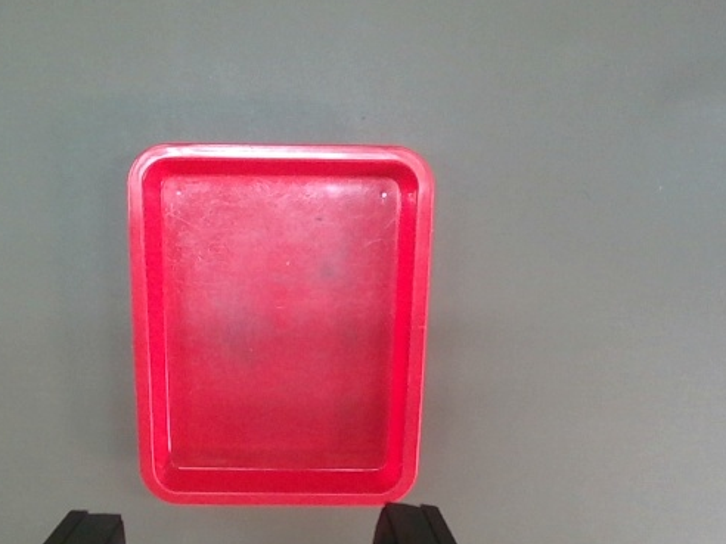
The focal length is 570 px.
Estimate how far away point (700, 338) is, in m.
0.546
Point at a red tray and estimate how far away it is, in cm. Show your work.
Position in the image: (281, 258)
Opposite edges: (281, 146), (281, 503)
Size in the image = 503 - 146 = 357 px
Real size ~ 32.9 cm
Distance = focal length * real size / size in the image = 570 * 32.9 / 357 = 52.5 cm
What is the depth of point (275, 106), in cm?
50.5
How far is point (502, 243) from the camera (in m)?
0.529
